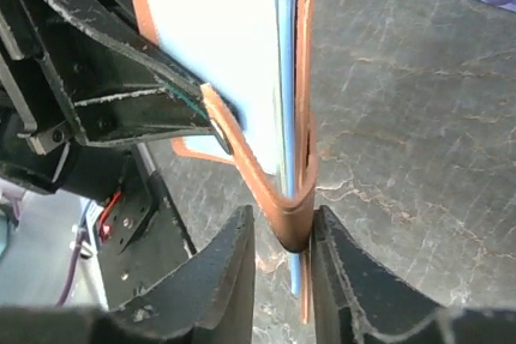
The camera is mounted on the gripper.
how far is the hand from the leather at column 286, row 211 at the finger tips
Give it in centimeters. Estimated at 2.1 centimeters.
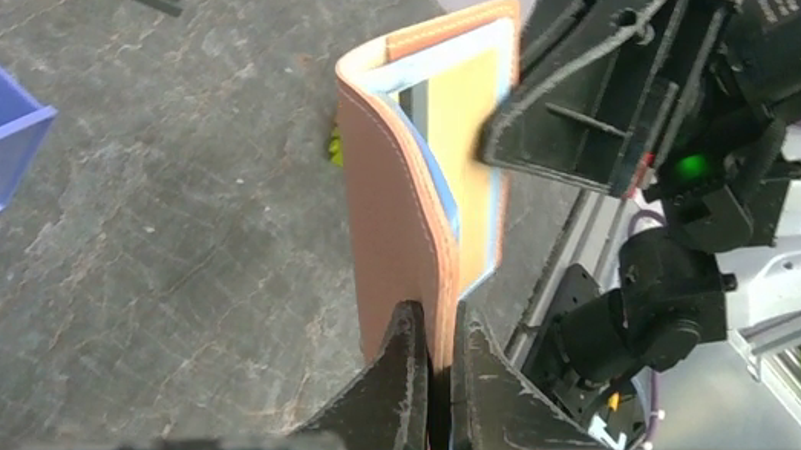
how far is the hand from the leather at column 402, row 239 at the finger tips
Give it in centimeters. Estimated at 2.9 centimeters.
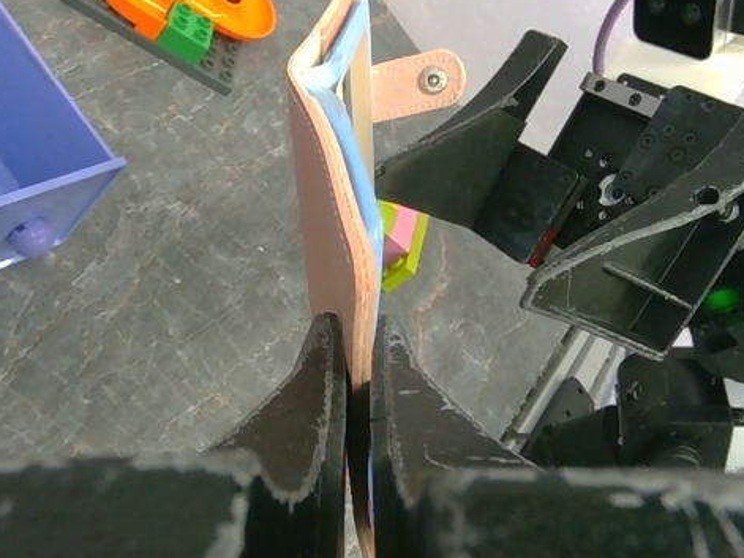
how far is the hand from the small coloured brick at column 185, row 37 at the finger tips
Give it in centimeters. Estimated at 37.8 centimeters.
